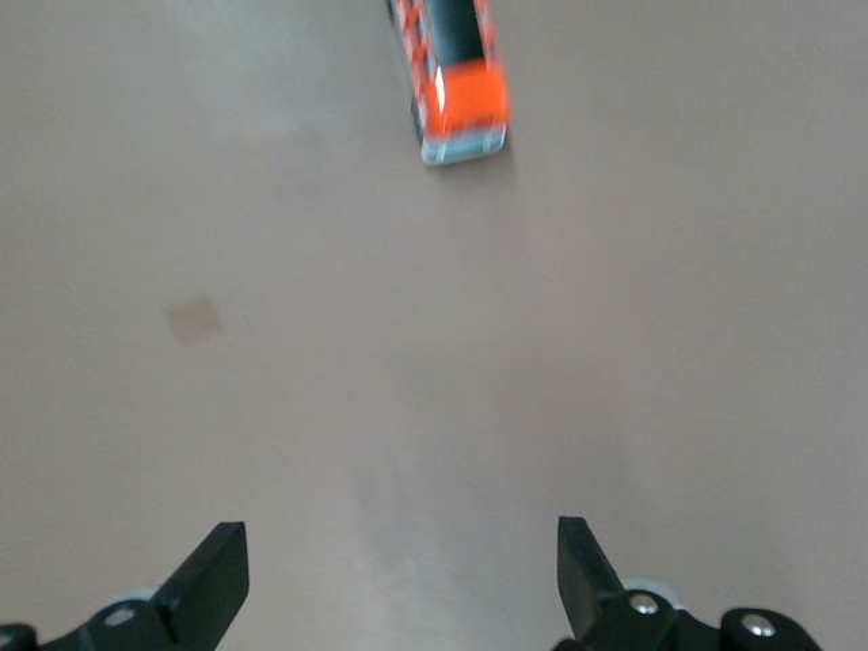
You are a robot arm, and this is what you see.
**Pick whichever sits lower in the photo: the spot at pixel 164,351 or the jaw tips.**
the jaw tips

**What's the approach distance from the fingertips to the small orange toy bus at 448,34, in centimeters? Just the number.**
13.3

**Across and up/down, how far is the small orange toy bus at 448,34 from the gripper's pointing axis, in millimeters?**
15 to the right, 210 up

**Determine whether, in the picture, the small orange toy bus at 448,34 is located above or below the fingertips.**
above

